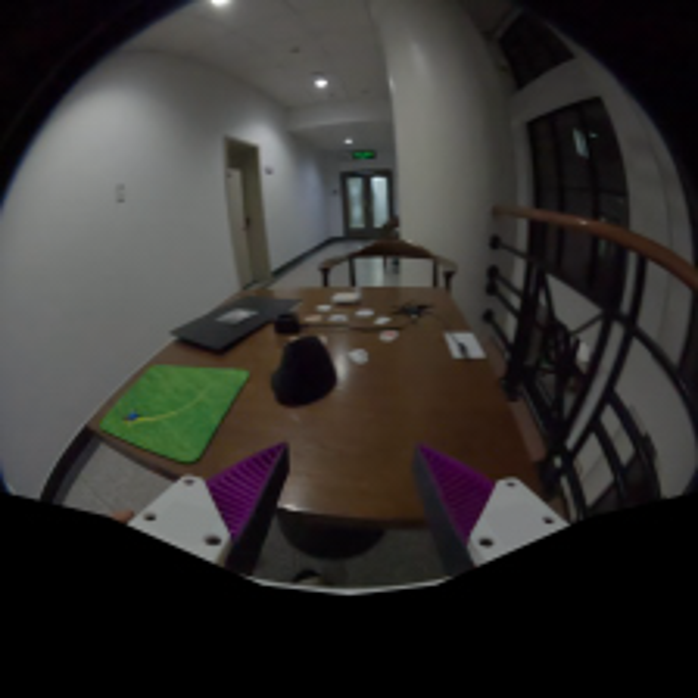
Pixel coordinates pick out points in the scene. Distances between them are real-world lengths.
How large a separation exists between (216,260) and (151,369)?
242.6 cm

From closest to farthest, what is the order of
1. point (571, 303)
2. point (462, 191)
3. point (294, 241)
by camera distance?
point (462, 191) → point (571, 303) → point (294, 241)

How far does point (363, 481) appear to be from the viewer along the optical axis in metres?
0.26

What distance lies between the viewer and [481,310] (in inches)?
60.92

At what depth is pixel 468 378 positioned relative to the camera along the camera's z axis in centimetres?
39.6

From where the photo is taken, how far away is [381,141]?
4628 mm

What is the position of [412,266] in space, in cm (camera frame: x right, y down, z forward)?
(44.2, -56.9, 181.2)

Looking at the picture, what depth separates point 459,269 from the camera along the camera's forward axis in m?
1.48

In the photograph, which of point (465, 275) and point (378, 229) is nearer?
point (465, 275)

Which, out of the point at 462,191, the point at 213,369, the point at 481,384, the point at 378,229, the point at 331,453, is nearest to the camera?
the point at 331,453

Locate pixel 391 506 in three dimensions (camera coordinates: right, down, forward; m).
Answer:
(0.040, 0.151, 0.226)

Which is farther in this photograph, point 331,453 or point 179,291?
point 179,291

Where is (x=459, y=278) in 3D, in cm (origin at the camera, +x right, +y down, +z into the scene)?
(65.7, -41.3, 150.1)

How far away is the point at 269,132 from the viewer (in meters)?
2.90

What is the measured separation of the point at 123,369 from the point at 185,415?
1.76 m

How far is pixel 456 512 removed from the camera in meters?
0.08

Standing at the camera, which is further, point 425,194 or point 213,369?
point 425,194

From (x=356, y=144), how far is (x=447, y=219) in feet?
16.93

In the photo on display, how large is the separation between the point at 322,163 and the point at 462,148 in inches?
218.82

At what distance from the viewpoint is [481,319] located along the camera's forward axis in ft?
5.18

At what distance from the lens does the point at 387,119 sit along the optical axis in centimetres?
323.0

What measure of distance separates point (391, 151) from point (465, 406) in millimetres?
6855

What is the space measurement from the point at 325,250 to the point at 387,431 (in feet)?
18.73
